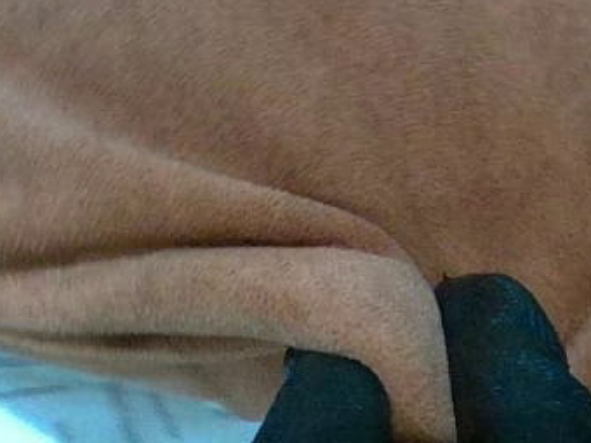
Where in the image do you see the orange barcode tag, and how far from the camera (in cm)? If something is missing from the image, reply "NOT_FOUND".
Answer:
NOT_FOUND
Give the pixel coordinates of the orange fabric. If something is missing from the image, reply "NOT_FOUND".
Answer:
<318, 87>
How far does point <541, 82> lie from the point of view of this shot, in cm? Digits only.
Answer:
9.5
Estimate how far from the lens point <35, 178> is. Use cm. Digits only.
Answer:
8.5
